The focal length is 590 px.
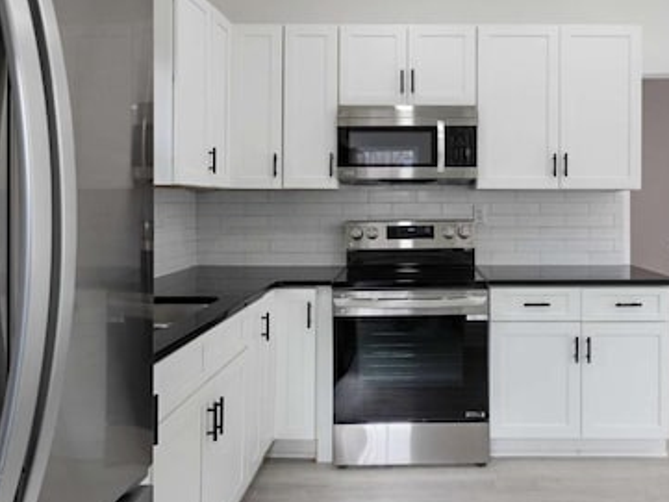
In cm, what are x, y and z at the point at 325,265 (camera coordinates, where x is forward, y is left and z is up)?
(371, 4, -8)

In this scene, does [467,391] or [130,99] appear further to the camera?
[467,391]

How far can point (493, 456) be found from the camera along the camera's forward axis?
3.04m

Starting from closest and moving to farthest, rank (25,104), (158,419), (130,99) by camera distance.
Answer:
(25,104), (130,99), (158,419)

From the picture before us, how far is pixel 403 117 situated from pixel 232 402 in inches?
66.3

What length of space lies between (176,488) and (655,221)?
4340 mm

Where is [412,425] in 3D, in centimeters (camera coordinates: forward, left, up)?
(298, -40, -86)

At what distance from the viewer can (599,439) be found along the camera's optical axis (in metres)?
2.96

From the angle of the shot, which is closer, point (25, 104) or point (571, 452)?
point (25, 104)

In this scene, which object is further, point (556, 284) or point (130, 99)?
point (556, 284)

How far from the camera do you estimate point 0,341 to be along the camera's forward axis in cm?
70

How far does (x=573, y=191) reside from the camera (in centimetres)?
347

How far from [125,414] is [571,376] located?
248 cm

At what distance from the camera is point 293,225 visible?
372 cm

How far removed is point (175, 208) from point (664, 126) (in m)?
3.84

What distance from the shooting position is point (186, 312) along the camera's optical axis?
2.62 metres

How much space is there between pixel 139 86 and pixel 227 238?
2.73m

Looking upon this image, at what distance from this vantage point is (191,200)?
3.71 m

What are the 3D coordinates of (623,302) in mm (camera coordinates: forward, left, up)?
(2877, -1497, -272)

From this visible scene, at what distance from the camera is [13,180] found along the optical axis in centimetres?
71

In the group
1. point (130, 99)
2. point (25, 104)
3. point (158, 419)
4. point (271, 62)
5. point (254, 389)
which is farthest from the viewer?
point (271, 62)

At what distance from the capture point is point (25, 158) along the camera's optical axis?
25.3 inches

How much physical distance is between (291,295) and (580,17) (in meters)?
2.42
